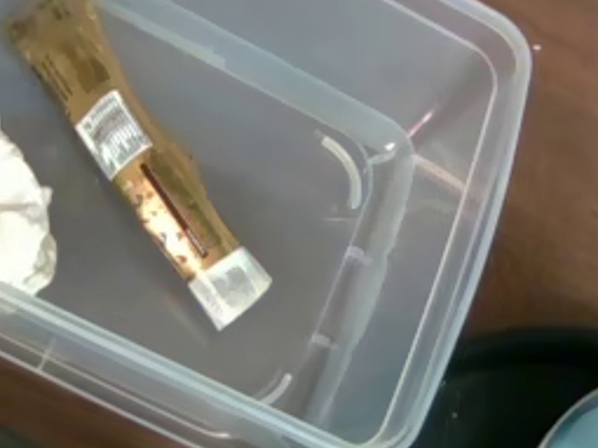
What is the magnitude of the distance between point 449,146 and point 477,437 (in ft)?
0.44

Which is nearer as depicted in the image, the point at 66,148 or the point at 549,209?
the point at 66,148

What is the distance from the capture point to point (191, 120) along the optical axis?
36.7 cm

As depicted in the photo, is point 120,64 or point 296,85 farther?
point 296,85

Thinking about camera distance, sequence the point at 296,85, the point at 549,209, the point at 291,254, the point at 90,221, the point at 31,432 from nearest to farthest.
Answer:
the point at 31,432 → the point at 90,221 → the point at 291,254 → the point at 296,85 → the point at 549,209

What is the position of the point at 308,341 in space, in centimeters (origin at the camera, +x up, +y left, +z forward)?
(-5.3, -0.3, 34.6)

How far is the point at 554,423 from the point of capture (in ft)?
1.22

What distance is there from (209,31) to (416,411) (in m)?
0.23

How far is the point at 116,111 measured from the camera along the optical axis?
32.3 centimetres

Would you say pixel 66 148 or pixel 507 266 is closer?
pixel 66 148

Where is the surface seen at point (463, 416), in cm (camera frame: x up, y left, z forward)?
(-9.0, -7.5, 35.8)

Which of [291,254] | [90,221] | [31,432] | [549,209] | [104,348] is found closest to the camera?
[104,348]

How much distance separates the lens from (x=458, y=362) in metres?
0.36

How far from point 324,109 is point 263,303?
0.11 m

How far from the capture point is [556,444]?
34.6 cm

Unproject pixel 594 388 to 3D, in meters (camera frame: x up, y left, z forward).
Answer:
(-0.081, -0.143, 0.385)

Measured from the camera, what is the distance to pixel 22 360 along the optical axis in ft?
1.00

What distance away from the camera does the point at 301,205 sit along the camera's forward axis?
0.37 meters

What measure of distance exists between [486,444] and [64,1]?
28.2cm

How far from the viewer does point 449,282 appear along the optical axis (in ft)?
0.88

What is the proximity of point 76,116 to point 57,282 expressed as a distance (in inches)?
2.87

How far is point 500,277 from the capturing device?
15.71 inches

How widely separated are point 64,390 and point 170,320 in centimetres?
5.4
